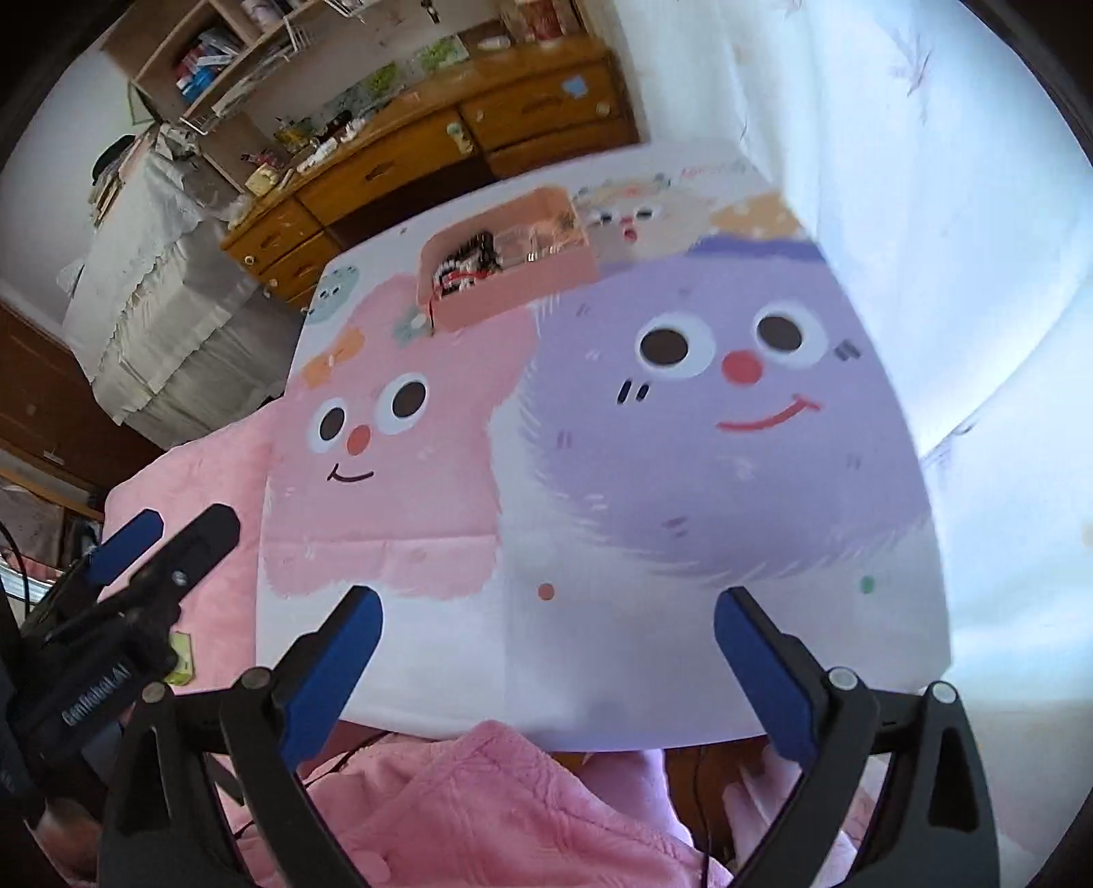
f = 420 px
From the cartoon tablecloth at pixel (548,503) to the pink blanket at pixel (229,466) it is 773 millimeters.
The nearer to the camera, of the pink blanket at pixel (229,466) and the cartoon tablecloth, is the cartoon tablecloth.
